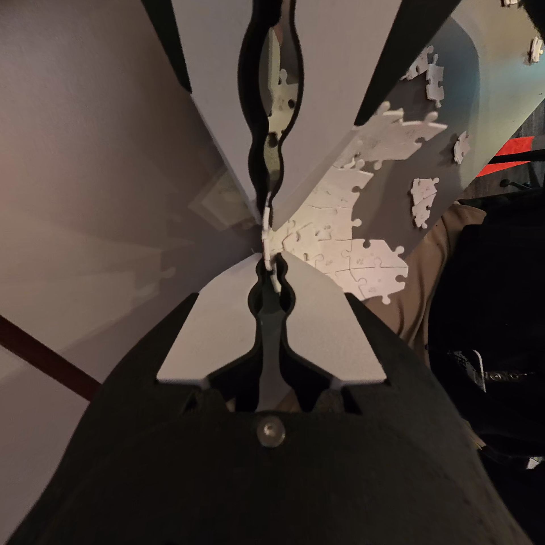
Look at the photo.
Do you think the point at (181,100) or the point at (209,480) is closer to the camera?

For the point at (181,100) versus the point at (209,480), closer to the camera is the point at (209,480).

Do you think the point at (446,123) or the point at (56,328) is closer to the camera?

For the point at (446,123) versus the point at (56,328), closer to the camera is the point at (56,328).

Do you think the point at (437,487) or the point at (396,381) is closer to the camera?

For the point at (437,487) versus the point at (396,381), closer to the camera is the point at (437,487).

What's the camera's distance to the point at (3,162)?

The point at (3,162) has a depth from the camera of 0.088 metres.

